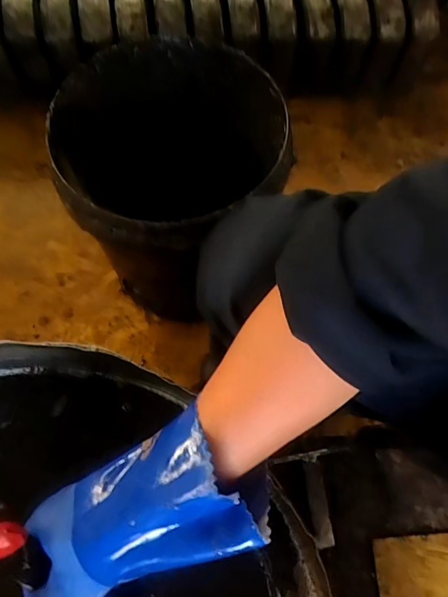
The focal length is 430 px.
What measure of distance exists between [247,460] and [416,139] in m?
0.936

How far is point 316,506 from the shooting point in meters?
0.695

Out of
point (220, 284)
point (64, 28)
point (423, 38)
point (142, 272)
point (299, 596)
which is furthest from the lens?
point (423, 38)

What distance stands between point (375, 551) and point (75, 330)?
2.047 ft

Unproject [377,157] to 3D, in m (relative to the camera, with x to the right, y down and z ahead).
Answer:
(0.372, -0.342, 1.041)

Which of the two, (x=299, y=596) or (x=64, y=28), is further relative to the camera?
(x=64, y=28)

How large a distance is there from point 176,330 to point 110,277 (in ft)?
0.572

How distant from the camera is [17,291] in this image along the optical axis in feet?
2.780

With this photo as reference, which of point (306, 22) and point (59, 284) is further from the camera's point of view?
point (306, 22)

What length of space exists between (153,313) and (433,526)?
22.89 inches

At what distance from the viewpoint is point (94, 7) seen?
0.912 m

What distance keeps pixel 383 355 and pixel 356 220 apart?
0.076 m

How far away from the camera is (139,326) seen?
2.671ft

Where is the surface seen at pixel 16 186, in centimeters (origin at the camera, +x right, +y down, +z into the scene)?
(-45.5, -24.7, 94.5)

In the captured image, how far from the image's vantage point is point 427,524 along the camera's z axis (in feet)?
2.206

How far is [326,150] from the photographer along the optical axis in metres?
1.032

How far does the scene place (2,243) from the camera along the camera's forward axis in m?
0.887

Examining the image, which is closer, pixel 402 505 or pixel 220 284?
pixel 220 284

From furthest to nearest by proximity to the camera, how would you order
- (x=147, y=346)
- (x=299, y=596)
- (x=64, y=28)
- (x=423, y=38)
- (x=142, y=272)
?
(x=423, y=38) > (x=64, y=28) > (x=147, y=346) > (x=142, y=272) > (x=299, y=596)

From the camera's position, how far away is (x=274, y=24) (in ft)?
3.296

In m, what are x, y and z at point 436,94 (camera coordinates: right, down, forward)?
(0.521, -0.499, 1.054)

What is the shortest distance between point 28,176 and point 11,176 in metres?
0.052

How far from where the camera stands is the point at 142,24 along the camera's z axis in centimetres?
96.1
